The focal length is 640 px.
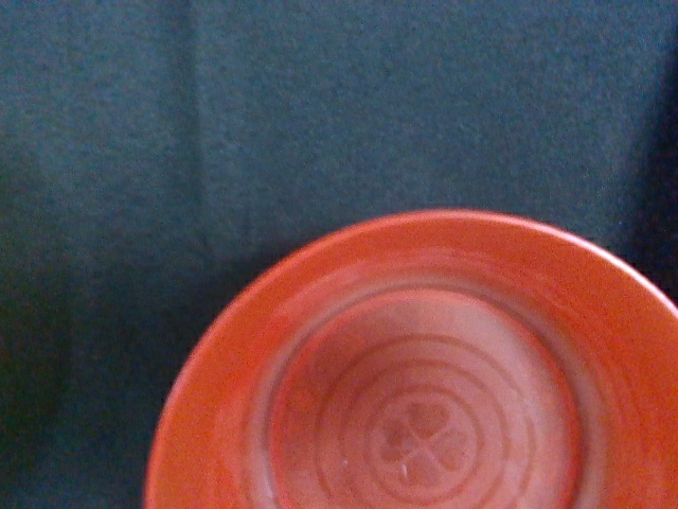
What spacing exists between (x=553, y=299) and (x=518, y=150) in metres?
0.042

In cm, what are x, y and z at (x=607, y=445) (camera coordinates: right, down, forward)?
(6.8, 4.8, 16.5)

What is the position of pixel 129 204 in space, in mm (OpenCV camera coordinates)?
(-57, -14, 175)

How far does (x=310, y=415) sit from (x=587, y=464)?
0.240 ft

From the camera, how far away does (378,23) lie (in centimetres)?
17.5

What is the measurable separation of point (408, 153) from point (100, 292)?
0.091 meters

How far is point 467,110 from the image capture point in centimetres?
17.4

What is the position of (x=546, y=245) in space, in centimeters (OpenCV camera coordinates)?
(4.3, -0.2, 13.4)

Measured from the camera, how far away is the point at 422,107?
0.174 m

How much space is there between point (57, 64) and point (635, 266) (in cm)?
16.5

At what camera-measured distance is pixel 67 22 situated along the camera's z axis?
17.6 centimetres

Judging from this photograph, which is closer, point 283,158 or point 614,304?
point 614,304

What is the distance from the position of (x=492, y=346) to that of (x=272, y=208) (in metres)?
0.069

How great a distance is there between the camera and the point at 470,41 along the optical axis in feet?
0.572

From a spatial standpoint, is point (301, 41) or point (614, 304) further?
point (301, 41)

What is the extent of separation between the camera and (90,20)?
176 millimetres

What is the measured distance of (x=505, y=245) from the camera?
0.141m

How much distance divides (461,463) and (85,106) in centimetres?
13.9

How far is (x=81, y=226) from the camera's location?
175mm

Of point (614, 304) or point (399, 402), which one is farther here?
point (399, 402)

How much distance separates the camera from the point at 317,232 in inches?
6.87
